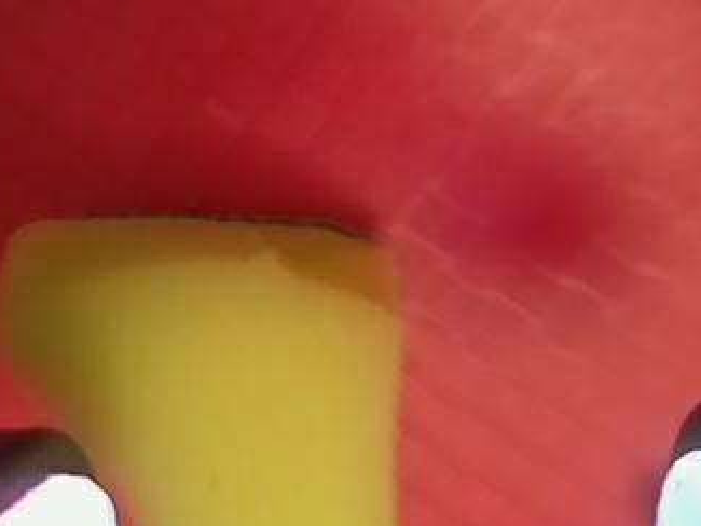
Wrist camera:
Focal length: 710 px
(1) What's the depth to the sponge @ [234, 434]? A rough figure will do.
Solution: 85 millimetres
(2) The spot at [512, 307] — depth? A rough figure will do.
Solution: 116 millimetres
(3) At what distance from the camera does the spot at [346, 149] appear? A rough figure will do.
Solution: 107 millimetres
